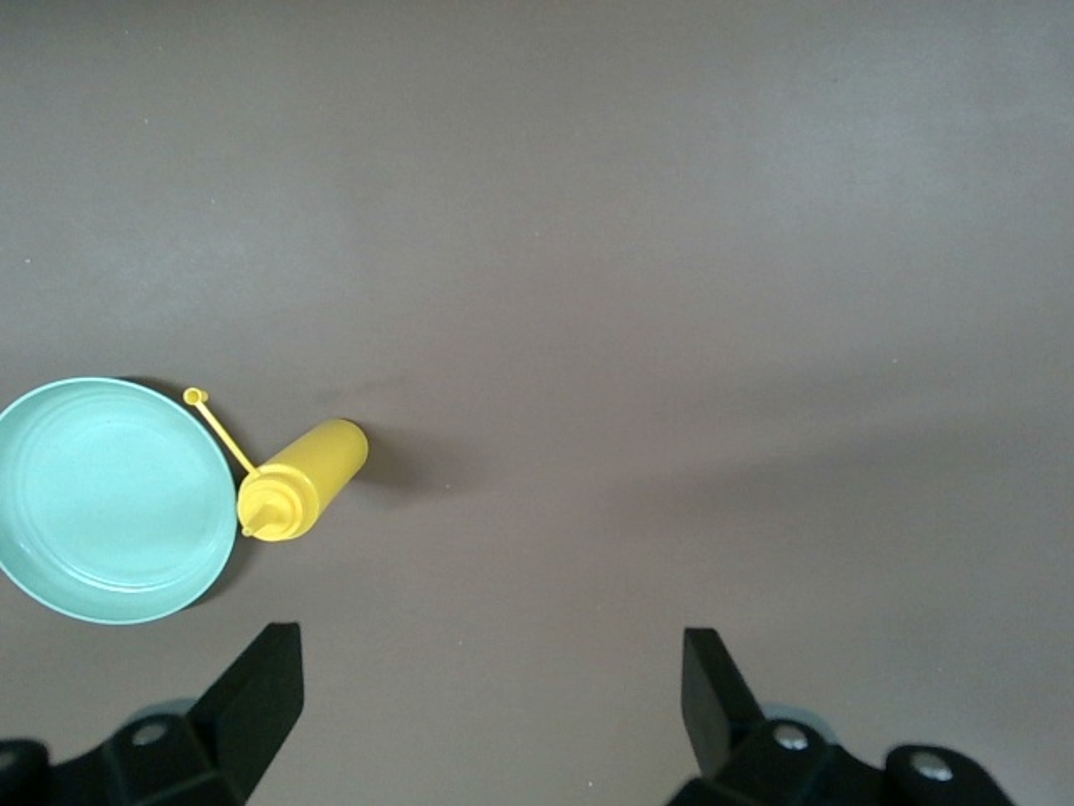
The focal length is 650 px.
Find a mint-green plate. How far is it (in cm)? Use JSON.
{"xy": [118, 487], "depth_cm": 51.5}
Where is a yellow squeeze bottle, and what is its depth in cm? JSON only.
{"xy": [286, 494], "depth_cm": 37.8}
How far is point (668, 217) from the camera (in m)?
0.494
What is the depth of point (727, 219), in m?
0.496
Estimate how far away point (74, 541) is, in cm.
52.0
